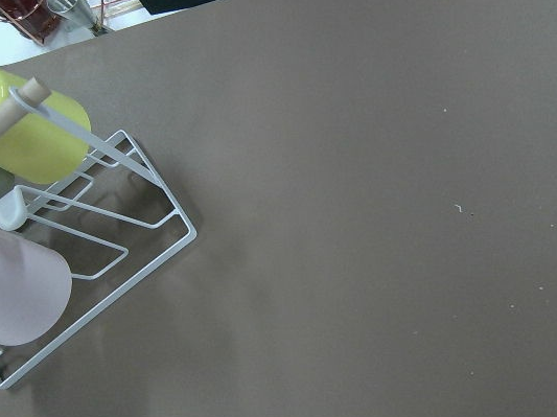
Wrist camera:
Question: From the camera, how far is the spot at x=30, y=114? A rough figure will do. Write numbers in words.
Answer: thirty-four centimetres

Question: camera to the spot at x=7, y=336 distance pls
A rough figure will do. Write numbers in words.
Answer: thirty-four centimetres

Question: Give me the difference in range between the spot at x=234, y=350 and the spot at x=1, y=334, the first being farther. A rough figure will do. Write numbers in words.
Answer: six centimetres

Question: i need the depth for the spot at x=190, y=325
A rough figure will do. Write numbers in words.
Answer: forty-two centimetres

